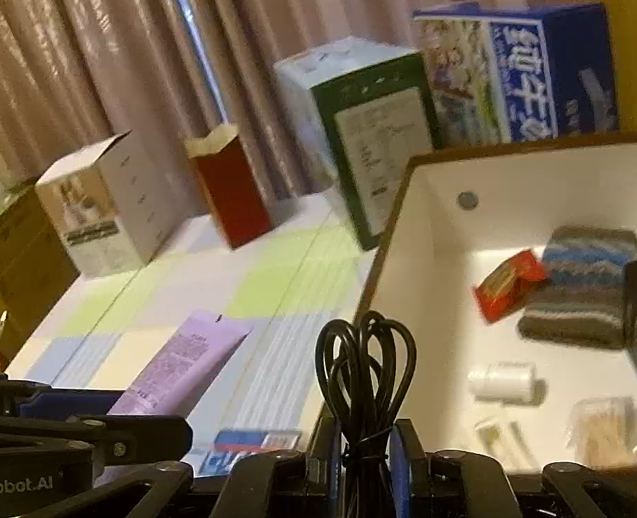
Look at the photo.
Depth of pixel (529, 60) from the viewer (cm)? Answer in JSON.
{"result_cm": 45.6}
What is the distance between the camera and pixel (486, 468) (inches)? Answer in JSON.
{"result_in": 3.3}
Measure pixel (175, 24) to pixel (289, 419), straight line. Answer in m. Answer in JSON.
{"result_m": 1.363}
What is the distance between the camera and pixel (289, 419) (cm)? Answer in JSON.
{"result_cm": 41.5}
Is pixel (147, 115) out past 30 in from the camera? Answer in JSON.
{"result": true}
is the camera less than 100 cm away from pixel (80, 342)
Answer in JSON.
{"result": true}
